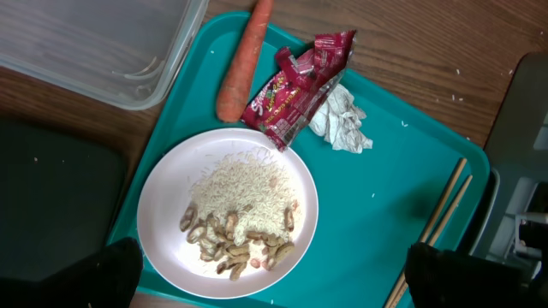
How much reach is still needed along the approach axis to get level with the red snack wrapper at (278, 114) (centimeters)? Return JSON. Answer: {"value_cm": 20.3}
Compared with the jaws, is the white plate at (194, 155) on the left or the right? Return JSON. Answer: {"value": "left"}
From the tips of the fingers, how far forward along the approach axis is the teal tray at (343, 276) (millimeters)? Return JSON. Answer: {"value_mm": 182}
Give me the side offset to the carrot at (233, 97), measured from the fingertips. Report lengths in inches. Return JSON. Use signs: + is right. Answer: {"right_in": -1.5}
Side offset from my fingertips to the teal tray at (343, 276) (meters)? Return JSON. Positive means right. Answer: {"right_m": 0.090}
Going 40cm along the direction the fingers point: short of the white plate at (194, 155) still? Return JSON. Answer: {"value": false}
